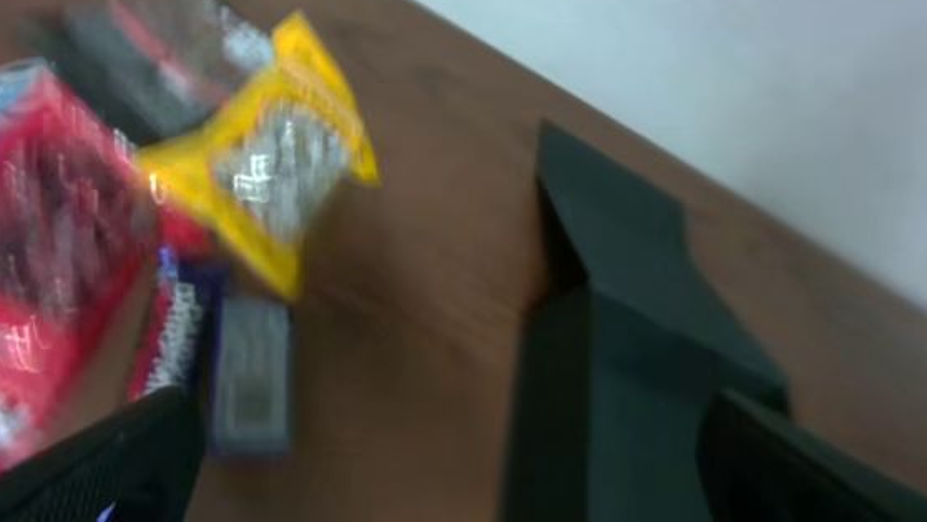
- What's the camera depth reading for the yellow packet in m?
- Roughly 0.310 m
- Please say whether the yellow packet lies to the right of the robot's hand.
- No
